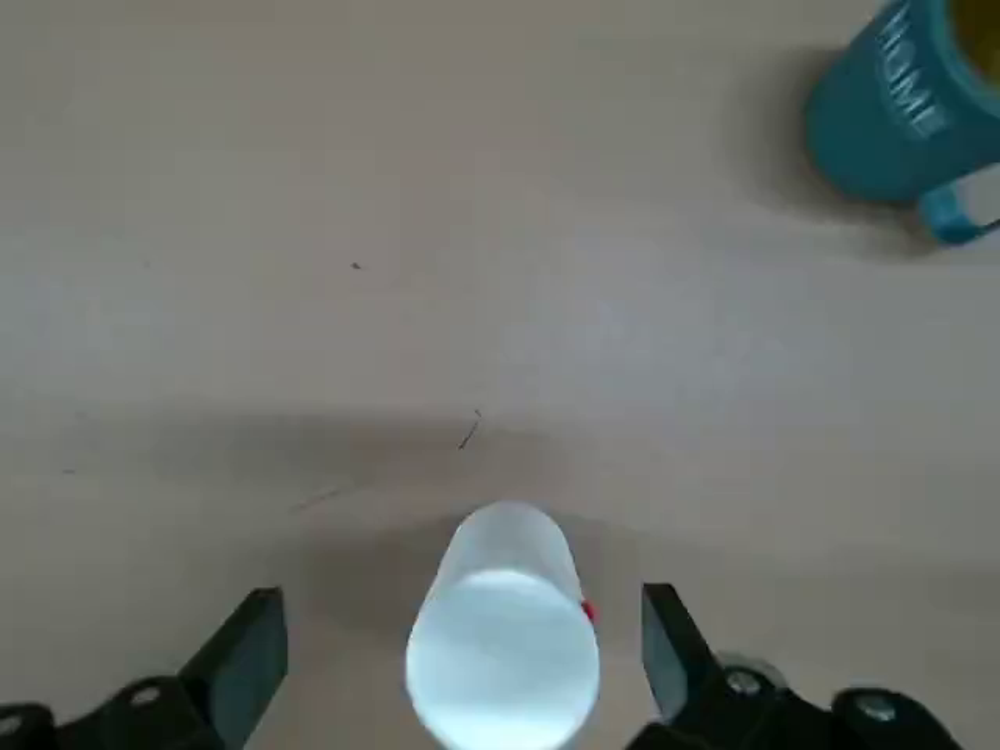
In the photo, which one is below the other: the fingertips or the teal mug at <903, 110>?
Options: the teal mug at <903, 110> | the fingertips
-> the fingertips
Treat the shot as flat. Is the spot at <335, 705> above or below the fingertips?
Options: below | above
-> below
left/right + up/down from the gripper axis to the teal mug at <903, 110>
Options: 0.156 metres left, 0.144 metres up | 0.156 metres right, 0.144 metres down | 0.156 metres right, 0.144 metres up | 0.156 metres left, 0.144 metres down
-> 0.156 metres right, 0.144 metres up
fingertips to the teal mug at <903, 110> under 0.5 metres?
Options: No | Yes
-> Yes
